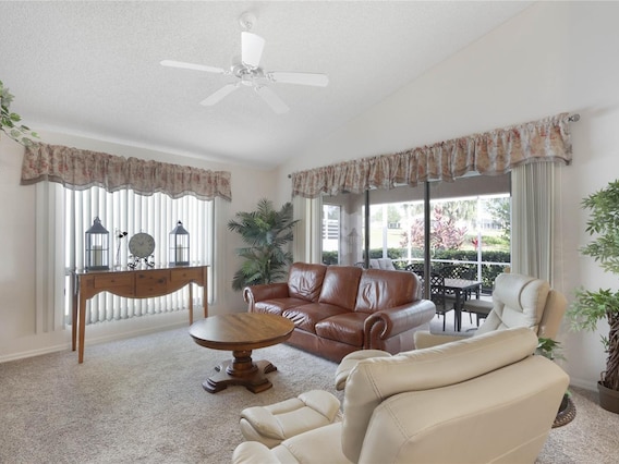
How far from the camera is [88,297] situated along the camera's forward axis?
3268 mm

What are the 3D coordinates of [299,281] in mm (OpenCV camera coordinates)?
(-133, 647, 4294)

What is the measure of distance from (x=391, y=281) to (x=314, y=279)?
42.1 inches

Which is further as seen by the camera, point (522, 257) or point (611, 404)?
point (522, 257)

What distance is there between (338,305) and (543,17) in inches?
133

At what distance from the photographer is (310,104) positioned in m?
3.93

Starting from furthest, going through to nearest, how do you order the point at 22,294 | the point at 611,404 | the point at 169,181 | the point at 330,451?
the point at 169,181 → the point at 22,294 → the point at 611,404 → the point at 330,451

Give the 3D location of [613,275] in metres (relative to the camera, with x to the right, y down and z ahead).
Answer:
(2.41, 0.34, 2.60)

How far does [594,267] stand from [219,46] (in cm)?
364

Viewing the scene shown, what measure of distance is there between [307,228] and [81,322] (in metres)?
2.99

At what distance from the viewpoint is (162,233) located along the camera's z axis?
440 cm

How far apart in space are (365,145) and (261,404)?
324 cm

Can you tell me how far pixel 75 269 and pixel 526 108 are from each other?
15.9ft

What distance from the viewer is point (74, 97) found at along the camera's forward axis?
10.3 ft

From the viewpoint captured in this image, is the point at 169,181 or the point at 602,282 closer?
the point at 602,282

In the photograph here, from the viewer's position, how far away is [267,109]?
3.91m

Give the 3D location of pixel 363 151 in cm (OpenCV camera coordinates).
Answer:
(71, -105, 432)

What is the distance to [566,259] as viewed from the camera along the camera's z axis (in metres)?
2.82

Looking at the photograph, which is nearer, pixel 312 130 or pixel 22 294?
pixel 22 294

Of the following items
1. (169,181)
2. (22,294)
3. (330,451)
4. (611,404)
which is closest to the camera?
(330,451)

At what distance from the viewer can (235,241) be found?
515 centimetres

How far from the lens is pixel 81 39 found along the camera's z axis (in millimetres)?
2542

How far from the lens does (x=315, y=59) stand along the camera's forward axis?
3.18m
